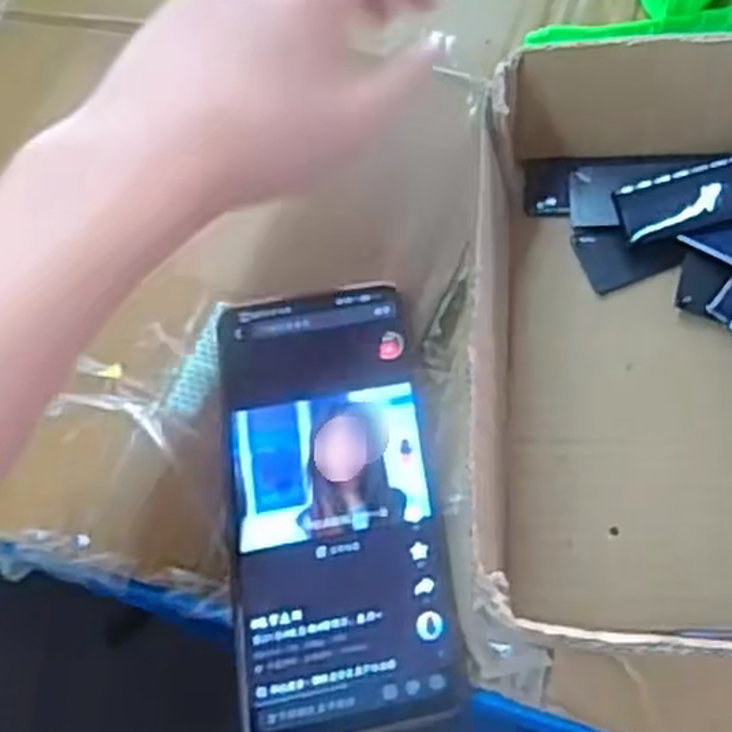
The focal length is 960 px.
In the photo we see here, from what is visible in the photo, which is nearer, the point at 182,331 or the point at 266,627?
the point at 266,627

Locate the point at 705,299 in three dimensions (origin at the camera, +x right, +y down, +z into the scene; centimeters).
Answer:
(14.1, -2.6, 38.6)

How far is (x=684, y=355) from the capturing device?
0.382 metres

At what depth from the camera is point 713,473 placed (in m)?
0.363

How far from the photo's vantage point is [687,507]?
362 millimetres

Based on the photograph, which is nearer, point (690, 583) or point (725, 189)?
point (690, 583)

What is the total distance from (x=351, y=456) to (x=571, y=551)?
9.1 centimetres

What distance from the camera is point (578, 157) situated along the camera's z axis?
0.420 m

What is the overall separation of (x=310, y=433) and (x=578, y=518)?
0.108 m

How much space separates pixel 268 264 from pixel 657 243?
172 mm

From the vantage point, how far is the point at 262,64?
0.301 metres

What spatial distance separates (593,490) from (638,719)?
79 millimetres

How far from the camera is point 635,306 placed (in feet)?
1.299

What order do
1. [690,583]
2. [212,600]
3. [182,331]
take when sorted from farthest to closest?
[182,331] → [212,600] → [690,583]

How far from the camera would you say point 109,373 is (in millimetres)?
426

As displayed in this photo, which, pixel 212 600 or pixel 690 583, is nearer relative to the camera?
pixel 690 583

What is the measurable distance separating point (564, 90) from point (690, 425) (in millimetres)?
149

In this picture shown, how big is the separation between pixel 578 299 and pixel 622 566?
108mm

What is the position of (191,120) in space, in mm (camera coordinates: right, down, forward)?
(-51, -74, 292)

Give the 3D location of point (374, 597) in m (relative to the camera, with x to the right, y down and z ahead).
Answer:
(0.005, 0.082, 0.370)

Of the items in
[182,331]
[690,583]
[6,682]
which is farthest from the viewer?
[6,682]

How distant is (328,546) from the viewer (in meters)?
0.376

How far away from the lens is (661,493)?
1.200 ft
